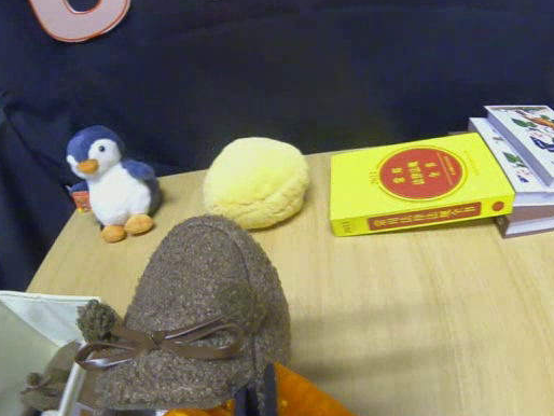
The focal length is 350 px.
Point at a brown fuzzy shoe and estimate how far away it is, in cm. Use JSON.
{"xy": [199, 308], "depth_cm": 14.9}
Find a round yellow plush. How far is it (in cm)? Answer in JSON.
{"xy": [255, 181], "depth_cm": 49.5}
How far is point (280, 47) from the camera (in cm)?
59.8
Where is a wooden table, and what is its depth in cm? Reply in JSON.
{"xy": [473, 340], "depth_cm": 32.4}
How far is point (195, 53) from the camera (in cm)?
63.7
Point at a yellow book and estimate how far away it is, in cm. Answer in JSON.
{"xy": [419, 188], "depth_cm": 45.4}
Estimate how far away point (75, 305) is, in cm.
30.9
